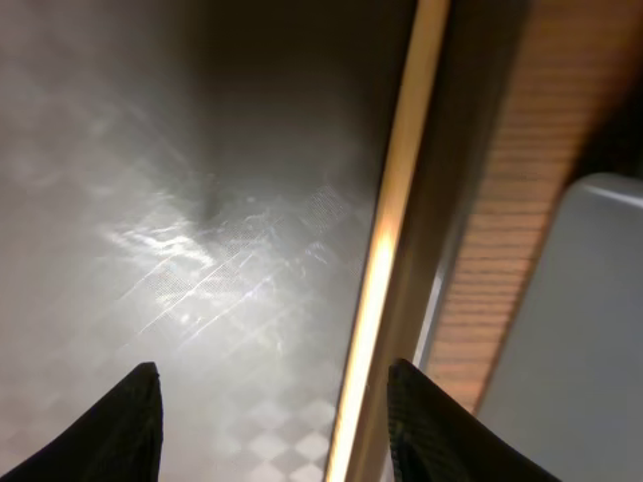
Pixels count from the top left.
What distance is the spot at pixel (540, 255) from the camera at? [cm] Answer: 14.4
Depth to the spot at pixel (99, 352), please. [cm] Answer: 13.5
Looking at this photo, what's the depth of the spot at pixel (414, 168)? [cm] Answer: 12.1
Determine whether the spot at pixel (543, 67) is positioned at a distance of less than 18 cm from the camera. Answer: yep
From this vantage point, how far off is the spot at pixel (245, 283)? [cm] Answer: 13.1
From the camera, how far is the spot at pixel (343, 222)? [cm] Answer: 12.7
